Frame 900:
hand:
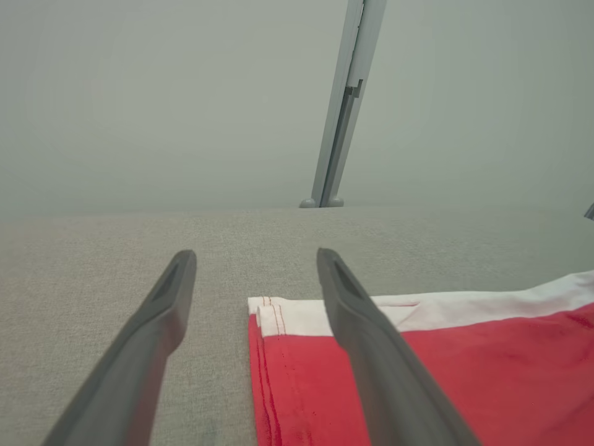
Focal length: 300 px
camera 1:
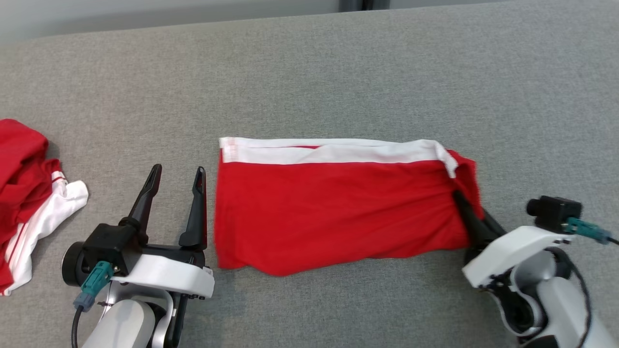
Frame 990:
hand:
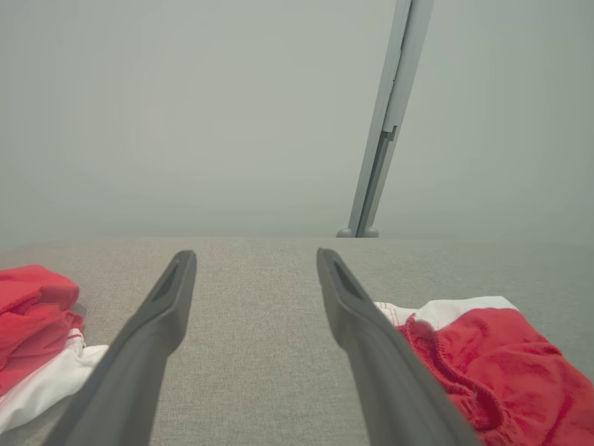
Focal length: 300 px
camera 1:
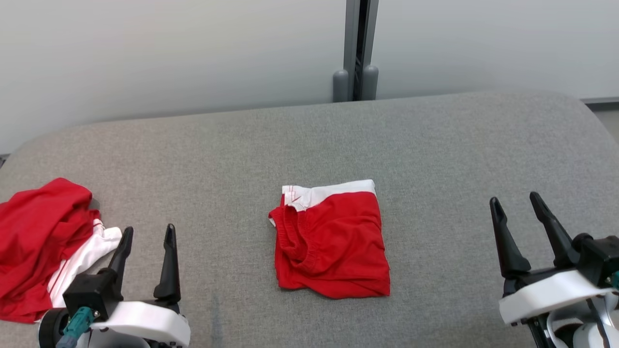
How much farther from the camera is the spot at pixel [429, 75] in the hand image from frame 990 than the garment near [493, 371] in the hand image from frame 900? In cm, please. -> 47.7
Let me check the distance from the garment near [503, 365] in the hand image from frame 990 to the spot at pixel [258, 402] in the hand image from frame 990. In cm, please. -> 19.1
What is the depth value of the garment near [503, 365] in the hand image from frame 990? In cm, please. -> 24.2
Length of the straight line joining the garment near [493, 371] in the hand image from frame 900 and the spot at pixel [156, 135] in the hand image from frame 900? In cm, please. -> 58.9
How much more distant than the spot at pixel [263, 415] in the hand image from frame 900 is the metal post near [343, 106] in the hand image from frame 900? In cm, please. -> 50.2
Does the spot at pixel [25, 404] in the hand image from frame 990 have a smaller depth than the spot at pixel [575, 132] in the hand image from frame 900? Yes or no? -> Yes.
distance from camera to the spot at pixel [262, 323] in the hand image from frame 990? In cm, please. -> 29.8
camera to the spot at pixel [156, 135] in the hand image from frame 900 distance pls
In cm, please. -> 55.4
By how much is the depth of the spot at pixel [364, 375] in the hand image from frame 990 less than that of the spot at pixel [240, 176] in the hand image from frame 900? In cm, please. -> 58.4
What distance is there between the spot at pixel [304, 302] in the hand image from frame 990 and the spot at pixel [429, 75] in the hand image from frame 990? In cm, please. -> 60.0
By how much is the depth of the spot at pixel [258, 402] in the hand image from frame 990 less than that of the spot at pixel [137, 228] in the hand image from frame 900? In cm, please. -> 9.7
